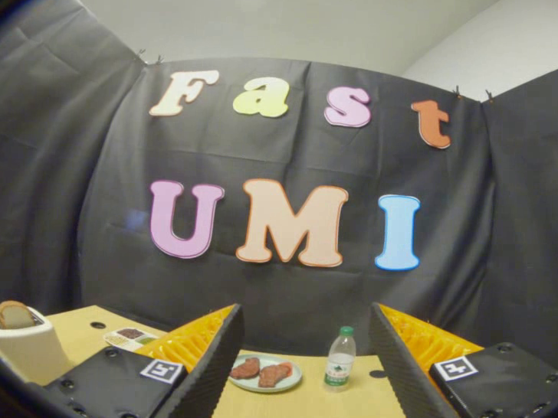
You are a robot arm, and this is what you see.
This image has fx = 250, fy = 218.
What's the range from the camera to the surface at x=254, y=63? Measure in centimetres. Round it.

~102 centimetres

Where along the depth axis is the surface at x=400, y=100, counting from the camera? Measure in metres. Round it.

~0.92 metres

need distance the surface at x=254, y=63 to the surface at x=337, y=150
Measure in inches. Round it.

~26 inches

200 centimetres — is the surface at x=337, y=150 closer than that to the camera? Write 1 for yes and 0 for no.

1

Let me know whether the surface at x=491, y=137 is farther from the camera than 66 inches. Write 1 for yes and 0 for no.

0

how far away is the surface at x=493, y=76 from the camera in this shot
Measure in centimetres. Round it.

~83 centimetres

